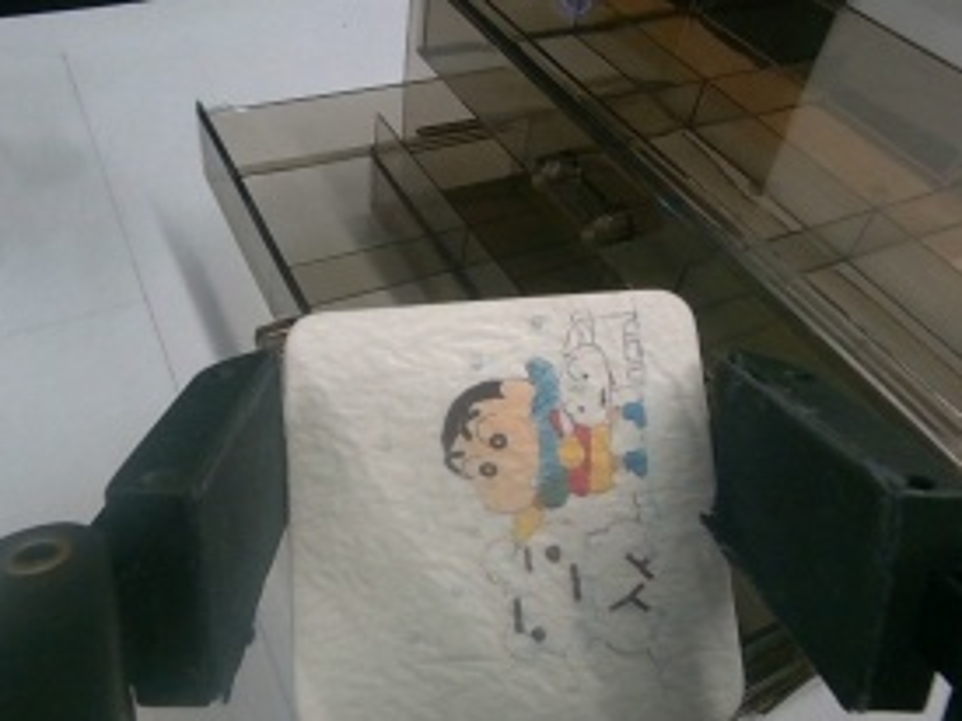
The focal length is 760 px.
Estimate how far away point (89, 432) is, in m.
0.241
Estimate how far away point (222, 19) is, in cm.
42.6
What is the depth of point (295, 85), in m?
0.389
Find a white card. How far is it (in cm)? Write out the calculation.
Position in the image: (512, 589)
Endpoints: (290, 530), (709, 506)
Span in pixels = √((709 − 290)² + (530 − 506)²) = 420 px
Physical span ≈ 4.6 cm
Depth = focal length × physical span ÷ span in pixels = 760 × 4.6 ÷ 420 = 8.3 cm
